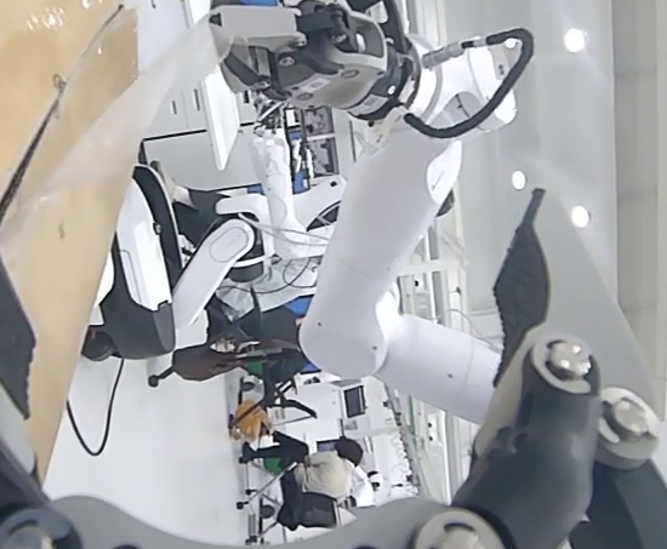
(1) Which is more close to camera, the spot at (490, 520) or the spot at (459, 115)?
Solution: the spot at (490, 520)
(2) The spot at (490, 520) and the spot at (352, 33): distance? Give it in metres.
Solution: 0.3 m
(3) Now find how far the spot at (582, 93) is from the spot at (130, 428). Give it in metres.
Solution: 5.9 m
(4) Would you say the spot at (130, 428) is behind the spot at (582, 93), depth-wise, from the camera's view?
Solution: no
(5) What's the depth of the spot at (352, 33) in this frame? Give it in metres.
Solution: 0.3 m
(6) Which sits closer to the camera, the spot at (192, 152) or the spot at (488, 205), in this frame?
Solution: the spot at (192, 152)
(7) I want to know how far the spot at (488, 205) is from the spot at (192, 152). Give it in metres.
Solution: 5.0 m
